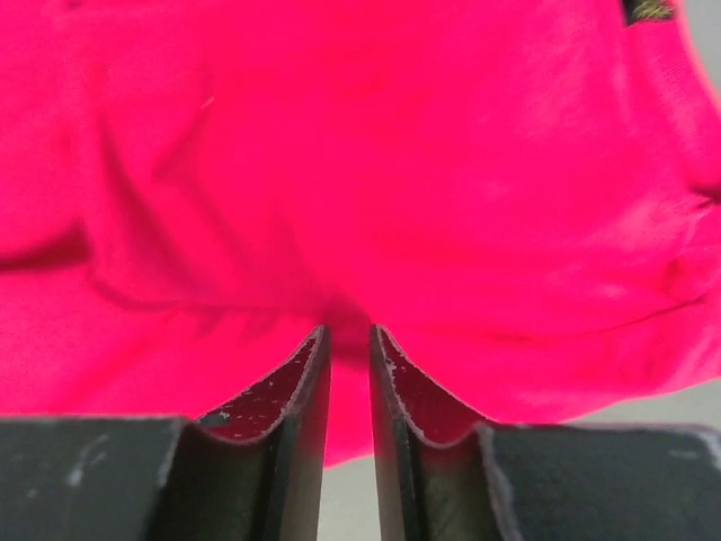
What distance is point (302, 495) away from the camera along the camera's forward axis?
6.3 centimetres

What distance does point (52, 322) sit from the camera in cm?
13.2

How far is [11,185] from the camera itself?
0.410 feet

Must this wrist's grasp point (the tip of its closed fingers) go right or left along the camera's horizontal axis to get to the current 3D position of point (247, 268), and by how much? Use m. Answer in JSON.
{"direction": "left", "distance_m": 0.031}

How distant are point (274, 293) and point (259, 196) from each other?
0.03m

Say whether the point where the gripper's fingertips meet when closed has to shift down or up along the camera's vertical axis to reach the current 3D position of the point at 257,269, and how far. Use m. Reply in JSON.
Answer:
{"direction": "up", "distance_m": 0.021}

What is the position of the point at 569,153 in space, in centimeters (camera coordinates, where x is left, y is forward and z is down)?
(-7.3, 15.2, -4.2)

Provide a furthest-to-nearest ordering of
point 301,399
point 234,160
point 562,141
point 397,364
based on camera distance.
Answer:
1. point 562,141
2. point 234,160
3. point 397,364
4. point 301,399

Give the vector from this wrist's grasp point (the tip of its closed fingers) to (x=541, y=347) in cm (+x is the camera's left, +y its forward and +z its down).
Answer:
(-7.2, 1.8, 0.8)

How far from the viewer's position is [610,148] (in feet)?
0.51

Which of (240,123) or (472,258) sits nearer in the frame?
(240,123)

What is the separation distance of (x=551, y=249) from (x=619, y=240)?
0.03m

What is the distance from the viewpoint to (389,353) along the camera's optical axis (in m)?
0.12

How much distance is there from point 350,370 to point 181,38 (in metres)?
0.11

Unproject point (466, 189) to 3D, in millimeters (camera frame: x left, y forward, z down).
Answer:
(-35, 144, -28)

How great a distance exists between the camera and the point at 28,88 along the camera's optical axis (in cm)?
12.1

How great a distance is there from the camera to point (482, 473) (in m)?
0.03

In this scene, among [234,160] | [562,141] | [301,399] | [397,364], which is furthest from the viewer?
[562,141]

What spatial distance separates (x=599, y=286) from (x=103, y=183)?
0.566 feet

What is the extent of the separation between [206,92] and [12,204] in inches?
2.58

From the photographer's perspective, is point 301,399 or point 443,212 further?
point 443,212

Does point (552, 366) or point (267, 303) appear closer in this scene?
point (267, 303)

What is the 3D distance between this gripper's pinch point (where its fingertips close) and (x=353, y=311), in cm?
0.8

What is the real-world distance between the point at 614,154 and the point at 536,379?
3.37 inches

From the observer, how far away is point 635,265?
16.8 centimetres

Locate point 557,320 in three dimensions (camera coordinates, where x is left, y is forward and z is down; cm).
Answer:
(-7.5, 16.8, 1.8)

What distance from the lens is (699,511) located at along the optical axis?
0.098ft
